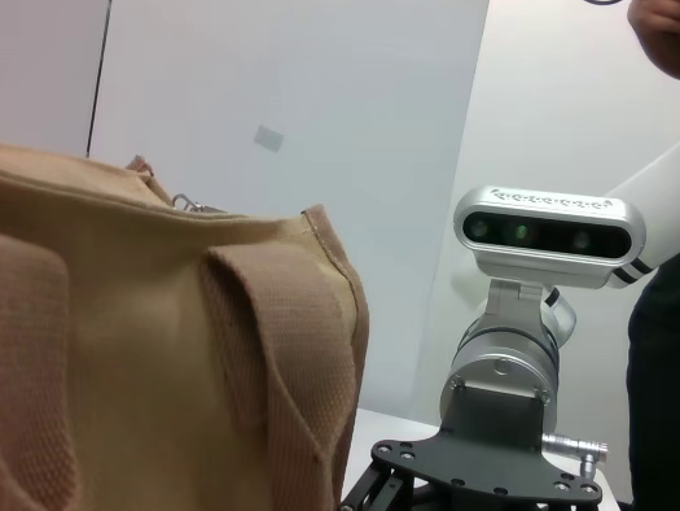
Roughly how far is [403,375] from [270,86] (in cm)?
35.6

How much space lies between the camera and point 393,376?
0.903 m

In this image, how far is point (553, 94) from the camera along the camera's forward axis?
5.765ft

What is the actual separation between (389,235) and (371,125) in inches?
4.85

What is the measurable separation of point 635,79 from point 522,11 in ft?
0.967

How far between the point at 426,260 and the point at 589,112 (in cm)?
104.0

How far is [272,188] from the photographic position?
871mm

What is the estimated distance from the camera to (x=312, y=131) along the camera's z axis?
0.865 meters

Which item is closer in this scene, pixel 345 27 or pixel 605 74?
pixel 345 27

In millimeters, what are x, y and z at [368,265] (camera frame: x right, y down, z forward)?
(32, 11, 887)

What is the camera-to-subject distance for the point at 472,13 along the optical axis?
855mm

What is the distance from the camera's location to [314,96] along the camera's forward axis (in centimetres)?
86.0

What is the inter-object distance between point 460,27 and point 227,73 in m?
0.255

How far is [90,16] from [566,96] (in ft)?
3.995

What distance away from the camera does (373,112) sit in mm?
866

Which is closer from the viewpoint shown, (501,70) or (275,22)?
(275,22)

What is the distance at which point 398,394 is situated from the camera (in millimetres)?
906

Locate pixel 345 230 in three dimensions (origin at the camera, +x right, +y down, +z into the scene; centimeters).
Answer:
(0.6, -2.8, 88.1)

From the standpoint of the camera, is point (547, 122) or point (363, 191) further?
point (547, 122)

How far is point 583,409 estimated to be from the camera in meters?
1.845

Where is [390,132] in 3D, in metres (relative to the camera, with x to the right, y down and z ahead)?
(0.056, -0.135, 0.870)
